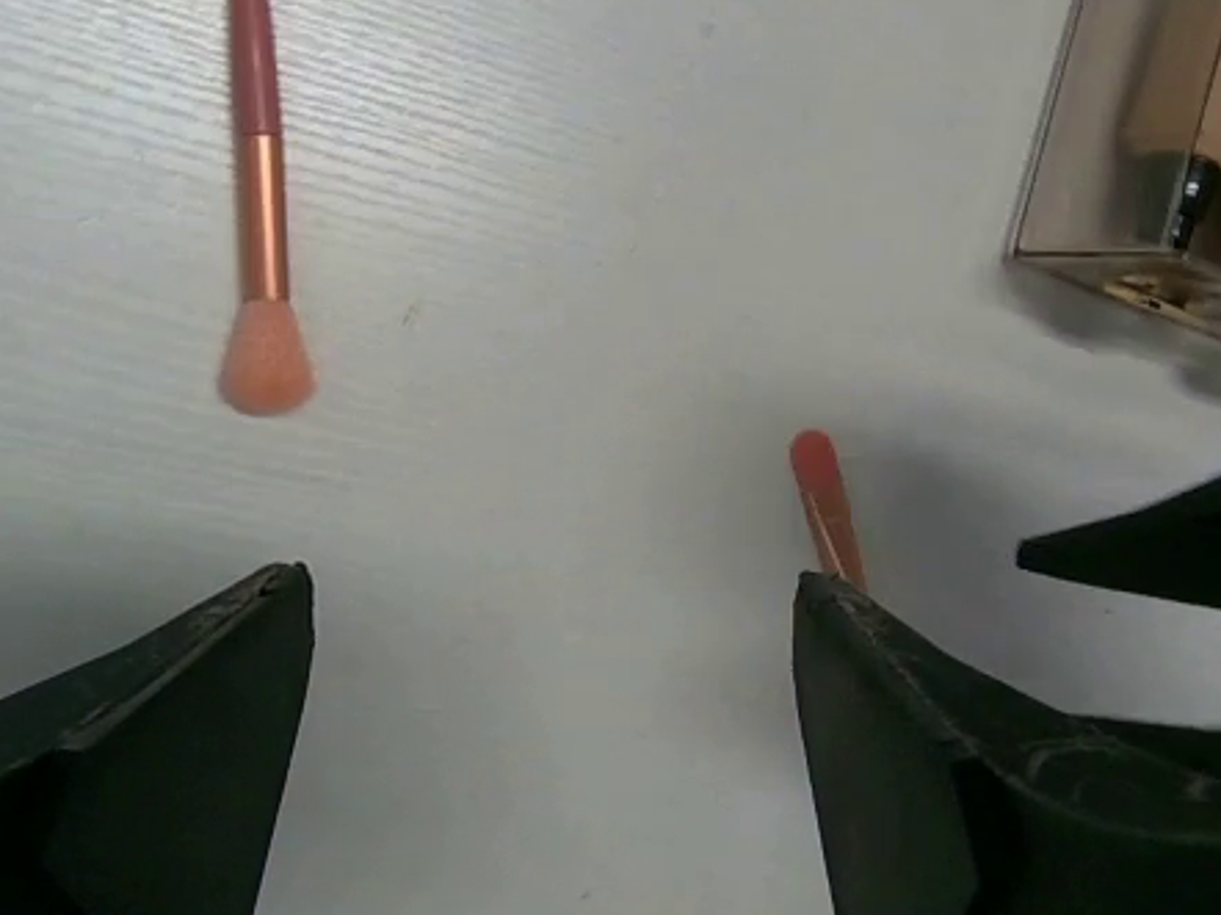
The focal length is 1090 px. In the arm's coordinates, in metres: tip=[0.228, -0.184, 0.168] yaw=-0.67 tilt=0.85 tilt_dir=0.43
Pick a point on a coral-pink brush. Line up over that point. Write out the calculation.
Coral-pink brush: pixel (266, 374)
Going straight down, the gripper lands at: (299, 455)
Error right in the picture ≈ -0.010 m
Error up in the picture ≈ 0.022 m
Picture right, in the arm's axes = (cos(yaw), sin(yaw)) = (cos(-0.67), sin(-0.67)) = (0.784, -0.621)
Picture up, in the arm's axes = (-sin(yaw), cos(yaw)) = (0.621, 0.784)
Move = error right * picture right + error up * picture up = -0.010 * (0.784, -0.621) + 0.022 * (0.621, 0.784) = (0.006, 0.023) m
New position = tip + move = (0.228, -0.184) + (0.006, 0.023) = (0.234, -0.161) m
Distance to move = sqrt(0.006^2 + 0.023^2) = 0.024 m
Lined up already (within 0.02 m)? 0.024 >= 0.02, so no
